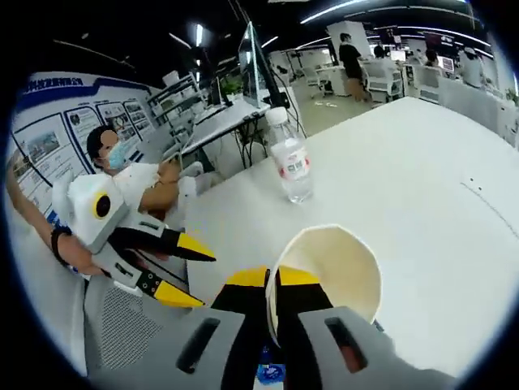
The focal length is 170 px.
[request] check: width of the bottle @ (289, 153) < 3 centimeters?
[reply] no
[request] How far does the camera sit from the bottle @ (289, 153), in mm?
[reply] 252 millimeters
